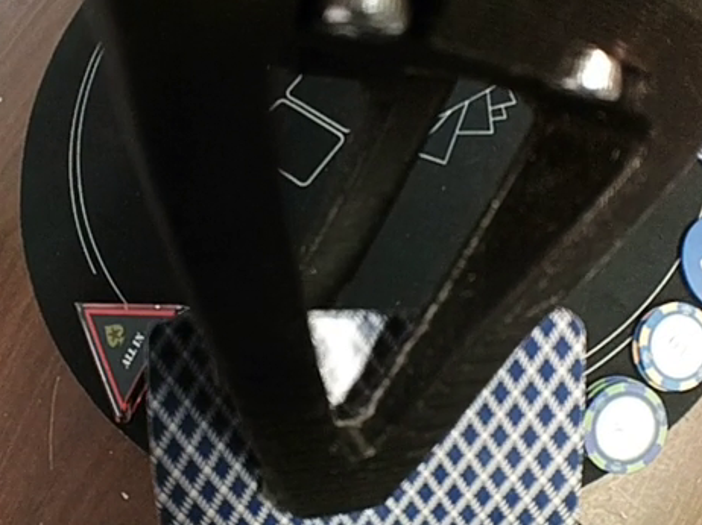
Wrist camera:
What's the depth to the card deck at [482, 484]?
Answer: 6.5 centimetres
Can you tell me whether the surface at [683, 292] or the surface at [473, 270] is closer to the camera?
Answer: the surface at [473, 270]
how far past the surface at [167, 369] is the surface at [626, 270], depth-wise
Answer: 14.5 centimetres
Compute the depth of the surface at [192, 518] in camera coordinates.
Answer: 6.3 centimetres
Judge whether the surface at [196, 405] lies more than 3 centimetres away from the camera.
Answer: yep
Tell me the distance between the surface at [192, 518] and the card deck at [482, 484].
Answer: 4.0 centimetres
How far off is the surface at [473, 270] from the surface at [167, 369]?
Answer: 4.2 centimetres
